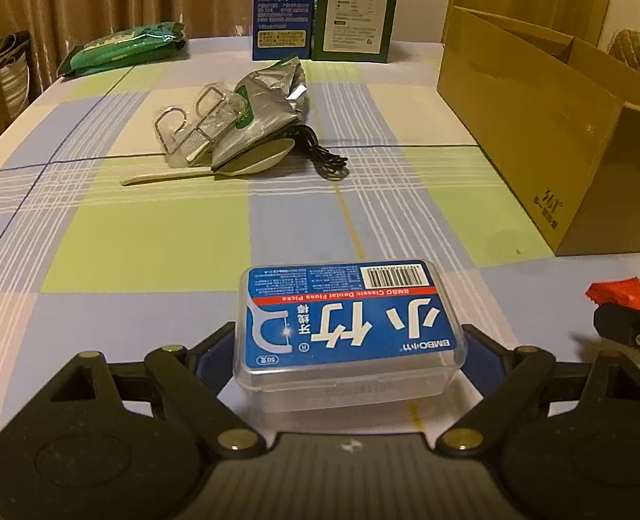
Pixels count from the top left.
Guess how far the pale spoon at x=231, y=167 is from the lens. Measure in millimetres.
Looks like 300 millimetres.
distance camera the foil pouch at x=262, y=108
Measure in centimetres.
It's 30.3 centimetres away.
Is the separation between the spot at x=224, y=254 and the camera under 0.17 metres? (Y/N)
N
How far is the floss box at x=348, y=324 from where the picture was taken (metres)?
The floss box at x=348, y=324 sits about 0.129 metres away.
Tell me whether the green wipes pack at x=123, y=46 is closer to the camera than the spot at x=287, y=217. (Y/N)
N
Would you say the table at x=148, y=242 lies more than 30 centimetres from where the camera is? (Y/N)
N
